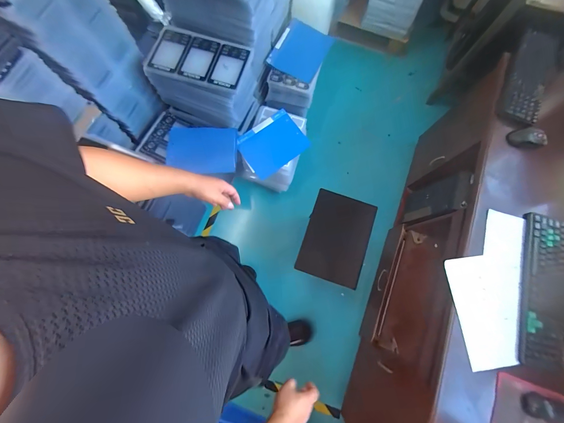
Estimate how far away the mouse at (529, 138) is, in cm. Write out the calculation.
Edge pixels: (506, 141), (546, 135)
Physical size: about 13.2 cm
Apparent size = sqrt((546 - 506)^2 + (141 - 135)^2) = 40 px
Focal length: about 250 px
Distance from the camera = focal length * physical size / apparent size = 250 * 13.2 / 40 = 82.5 cm
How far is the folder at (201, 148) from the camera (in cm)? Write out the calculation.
Edge pixels: (166, 148), (236, 152)
Physical size: about 32.7 cm
Apparent size = sqrt((236 - 166)^2 + (152 - 148)^2) = 70 px
Distance from the camera = focal length * physical size / apparent size = 250 * 32.7 / 70 = 116.8 cm
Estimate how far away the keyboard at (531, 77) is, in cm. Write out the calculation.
Edge pixels: (544, 33), (512, 121)
Physical size: about 32.0 cm
Apparent size = sqrt((544 - 512)^2 + (121 - 33)^2) = 94 px
Distance from the camera = focal length * physical size / apparent size = 250 * 32.0 / 94 = 85.1 cm
